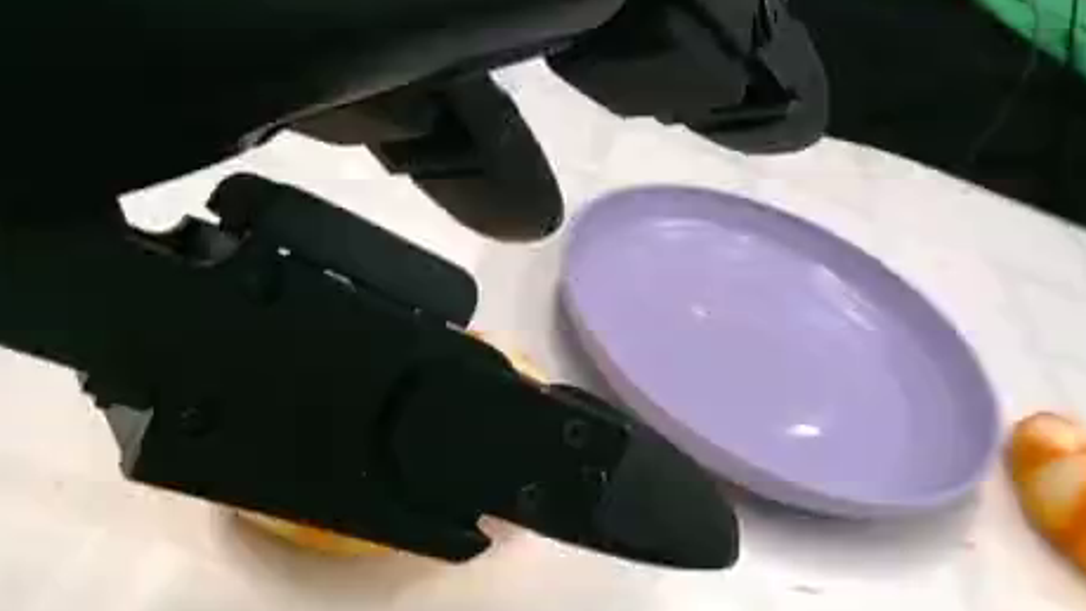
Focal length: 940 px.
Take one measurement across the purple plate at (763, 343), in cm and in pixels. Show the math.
Actual span ≈ 18.6 cm
Edge pixels: (567, 250), (989, 461)
Span in pixels = √((989 − 567)² + (461 − 250)²) = 472 px
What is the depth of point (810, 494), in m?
0.300
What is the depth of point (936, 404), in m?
0.406
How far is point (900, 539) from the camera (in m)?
0.345
